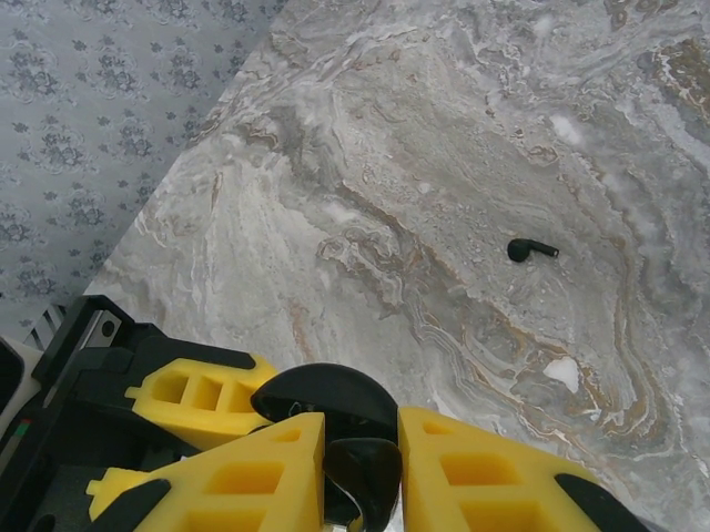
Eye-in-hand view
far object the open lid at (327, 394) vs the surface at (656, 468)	the surface at (656, 468)
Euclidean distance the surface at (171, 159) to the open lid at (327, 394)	614 millimetres
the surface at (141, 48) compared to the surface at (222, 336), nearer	the surface at (222, 336)
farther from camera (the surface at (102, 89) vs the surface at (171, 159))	the surface at (171, 159)
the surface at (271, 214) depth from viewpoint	446 millimetres
